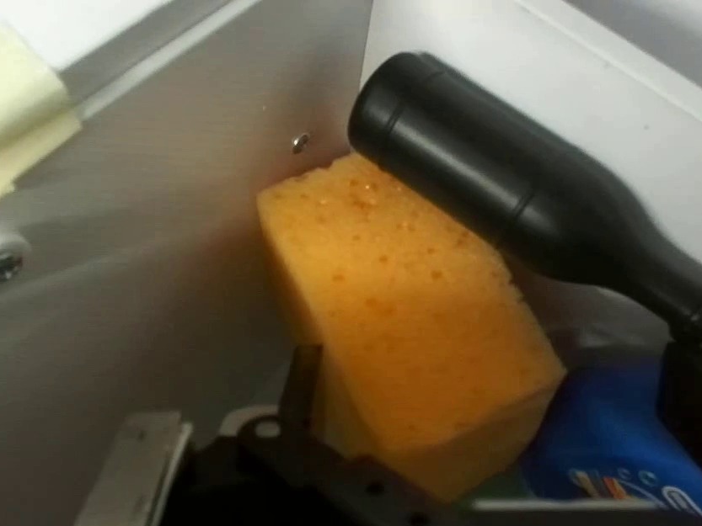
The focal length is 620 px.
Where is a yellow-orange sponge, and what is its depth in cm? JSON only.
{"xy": [409, 304], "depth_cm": 17.0}
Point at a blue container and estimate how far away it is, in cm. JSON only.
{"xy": [619, 430], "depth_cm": 16.5}
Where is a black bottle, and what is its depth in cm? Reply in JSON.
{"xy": [519, 186], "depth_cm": 16.2}
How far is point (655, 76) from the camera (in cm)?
14.9
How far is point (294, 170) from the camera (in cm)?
19.8
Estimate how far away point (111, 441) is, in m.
0.19
